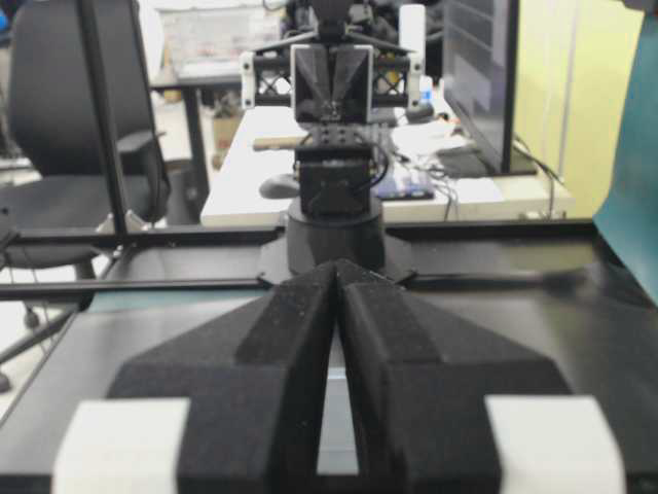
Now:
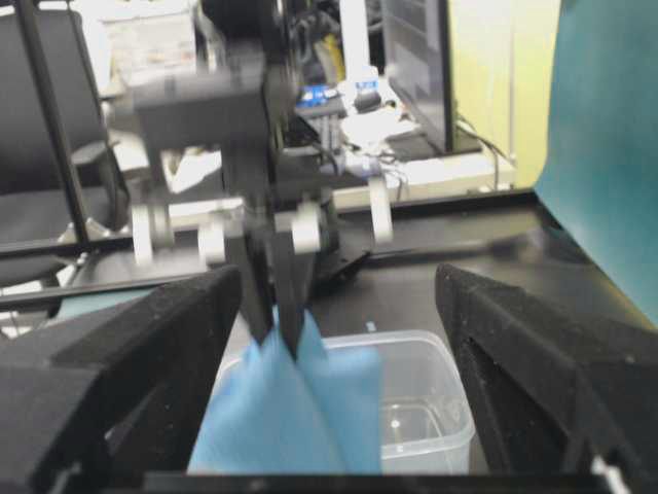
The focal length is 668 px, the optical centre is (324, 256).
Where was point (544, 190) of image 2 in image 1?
[604, 223]
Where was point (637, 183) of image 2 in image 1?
out of view
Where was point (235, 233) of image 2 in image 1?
moved
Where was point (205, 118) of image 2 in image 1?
moved
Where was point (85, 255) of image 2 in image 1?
[122, 248]
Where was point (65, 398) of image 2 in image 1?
on the gripper
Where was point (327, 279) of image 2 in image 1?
hidden
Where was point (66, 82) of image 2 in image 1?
[117, 69]
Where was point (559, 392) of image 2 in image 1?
on the gripper
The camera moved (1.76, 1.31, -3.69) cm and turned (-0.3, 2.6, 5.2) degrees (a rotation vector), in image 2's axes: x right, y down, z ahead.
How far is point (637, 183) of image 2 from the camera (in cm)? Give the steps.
In image 1: out of view, so can't triangulate
Estimated depth: about 67.9 cm
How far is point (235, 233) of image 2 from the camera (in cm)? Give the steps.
In image 1: it moved, so can't triangulate
Estimated depth: about 32.9 cm
